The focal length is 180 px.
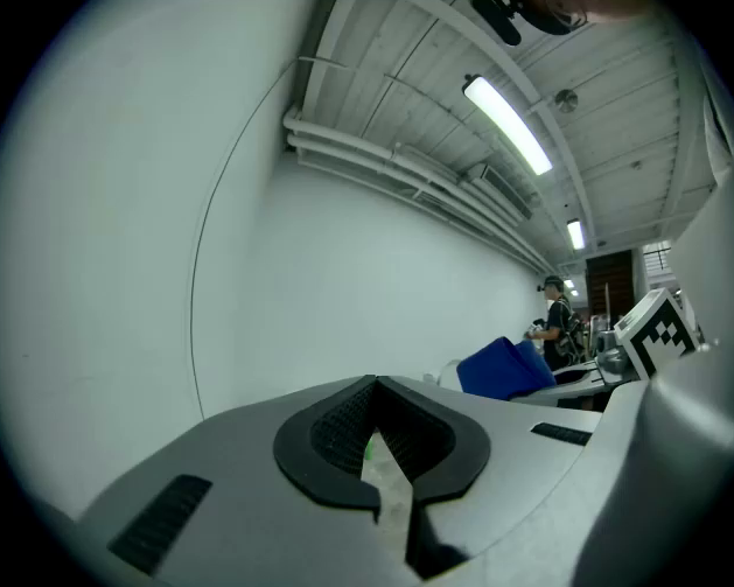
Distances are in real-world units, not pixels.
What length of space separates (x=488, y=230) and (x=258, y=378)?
348.7 cm

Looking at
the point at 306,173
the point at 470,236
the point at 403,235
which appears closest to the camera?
the point at 306,173

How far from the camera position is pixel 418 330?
1.794 m

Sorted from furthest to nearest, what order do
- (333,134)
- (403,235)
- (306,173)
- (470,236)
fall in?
(470,236)
(403,235)
(306,173)
(333,134)

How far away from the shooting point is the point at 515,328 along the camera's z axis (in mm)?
2786

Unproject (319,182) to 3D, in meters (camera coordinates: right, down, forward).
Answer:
(-0.474, -1.089, 1.535)

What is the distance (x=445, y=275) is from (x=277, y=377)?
2.055 metres

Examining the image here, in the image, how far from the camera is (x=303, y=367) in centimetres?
130.9

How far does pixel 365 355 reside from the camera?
153.6cm

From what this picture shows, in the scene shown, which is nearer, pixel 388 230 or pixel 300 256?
pixel 300 256

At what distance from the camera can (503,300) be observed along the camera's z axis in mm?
2654

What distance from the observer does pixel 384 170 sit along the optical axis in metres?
1.470

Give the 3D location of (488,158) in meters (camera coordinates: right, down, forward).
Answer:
(1.319, -1.484, 1.402)

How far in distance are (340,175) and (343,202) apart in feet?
0.933

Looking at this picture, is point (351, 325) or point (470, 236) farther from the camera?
point (470, 236)

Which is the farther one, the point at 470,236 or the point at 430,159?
the point at 470,236

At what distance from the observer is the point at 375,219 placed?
1739mm

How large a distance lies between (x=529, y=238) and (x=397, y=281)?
3.128m

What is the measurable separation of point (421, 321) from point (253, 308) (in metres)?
1.581

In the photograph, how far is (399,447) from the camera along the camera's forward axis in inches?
3.15

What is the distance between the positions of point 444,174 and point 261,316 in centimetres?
220.9

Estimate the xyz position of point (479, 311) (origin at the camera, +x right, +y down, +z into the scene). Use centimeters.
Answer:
(161.1, 25.6, 227.8)

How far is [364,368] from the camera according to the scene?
59.67 inches
